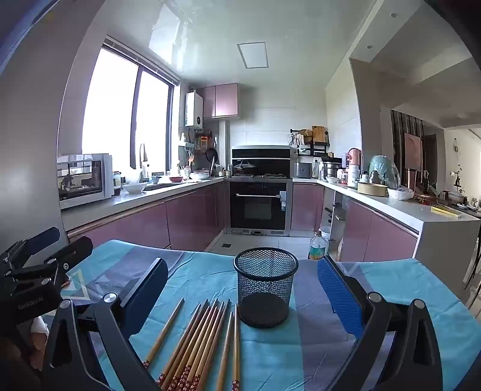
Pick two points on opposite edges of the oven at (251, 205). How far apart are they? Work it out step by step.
Real size ≈ 82.4 cm
Edges: (229, 205), (290, 207)
Size in pixels = √((290 − 229)² + (207 − 205)²) = 61 px
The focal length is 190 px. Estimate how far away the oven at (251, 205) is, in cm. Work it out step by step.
Depth = focal length × real size ÷ size in pixels = 190 × 82.4 ÷ 61 = 256.7 cm
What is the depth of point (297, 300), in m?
0.282
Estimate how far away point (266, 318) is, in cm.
22.4
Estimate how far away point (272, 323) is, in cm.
22.5
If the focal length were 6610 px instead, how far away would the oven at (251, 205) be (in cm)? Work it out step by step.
Depth = focal length × real size ÷ size in pixels = 6610 × 82.4 ÷ 61 = 8928.9 cm
